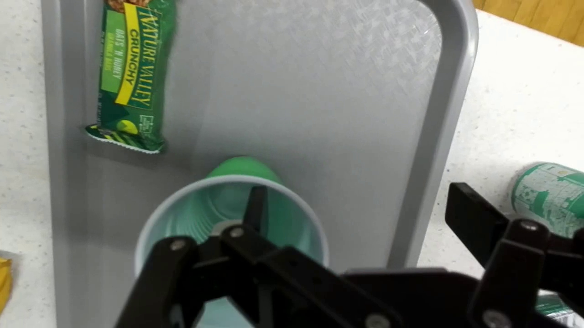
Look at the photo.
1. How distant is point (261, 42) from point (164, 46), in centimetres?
6.9
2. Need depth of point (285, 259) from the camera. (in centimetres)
9.2
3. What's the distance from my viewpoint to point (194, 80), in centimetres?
25.4
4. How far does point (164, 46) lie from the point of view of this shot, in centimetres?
23.0
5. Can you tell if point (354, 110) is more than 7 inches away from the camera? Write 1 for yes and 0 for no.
1
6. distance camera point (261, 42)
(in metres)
0.249
